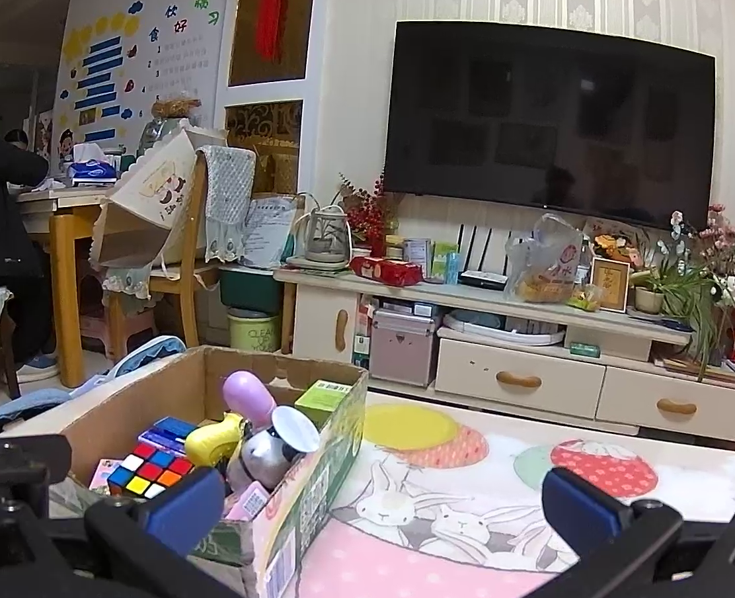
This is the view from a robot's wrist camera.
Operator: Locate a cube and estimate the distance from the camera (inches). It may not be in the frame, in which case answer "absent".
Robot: column 151, row 471, 14.1 in
